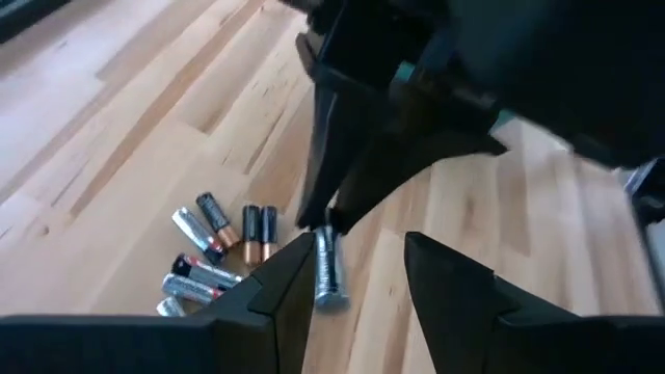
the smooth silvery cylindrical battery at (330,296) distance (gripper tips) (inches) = 0.9
